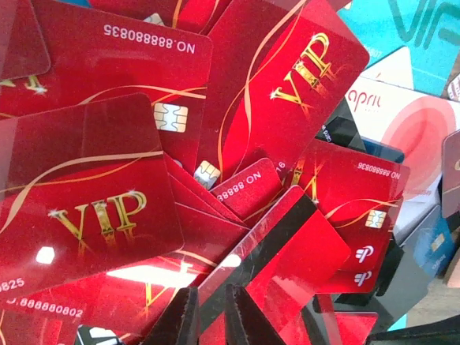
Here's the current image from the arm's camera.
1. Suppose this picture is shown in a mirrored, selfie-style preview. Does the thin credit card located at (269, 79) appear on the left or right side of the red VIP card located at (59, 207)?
left
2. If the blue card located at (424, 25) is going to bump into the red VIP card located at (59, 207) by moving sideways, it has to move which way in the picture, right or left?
left
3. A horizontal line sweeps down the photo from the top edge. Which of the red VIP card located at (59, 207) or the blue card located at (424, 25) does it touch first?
the blue card
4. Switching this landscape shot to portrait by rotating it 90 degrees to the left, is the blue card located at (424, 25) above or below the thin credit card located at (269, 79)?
above
